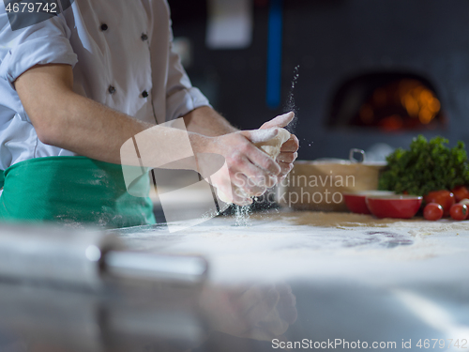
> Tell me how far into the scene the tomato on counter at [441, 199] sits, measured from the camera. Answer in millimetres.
1537 millimetres.
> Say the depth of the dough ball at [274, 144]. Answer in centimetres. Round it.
123 centimetres.
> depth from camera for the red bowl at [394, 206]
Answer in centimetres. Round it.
144 centimetres.
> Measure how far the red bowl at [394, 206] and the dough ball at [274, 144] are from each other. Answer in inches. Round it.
15 inches.
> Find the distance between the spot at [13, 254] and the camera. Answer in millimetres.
847 millimetres.
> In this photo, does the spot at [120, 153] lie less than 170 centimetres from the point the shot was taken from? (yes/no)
Yes.
